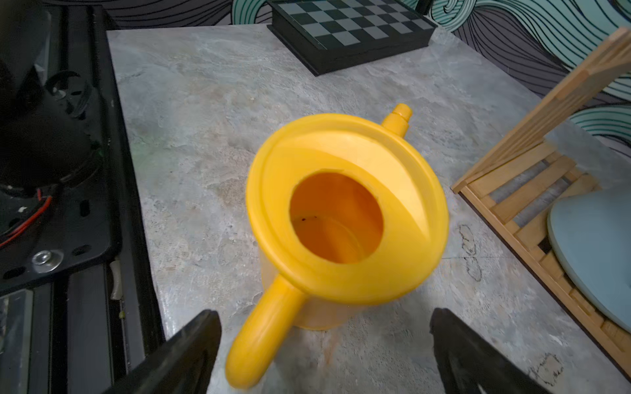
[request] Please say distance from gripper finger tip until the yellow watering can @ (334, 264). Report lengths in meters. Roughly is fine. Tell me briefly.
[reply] About 0.03 metres straight-line.
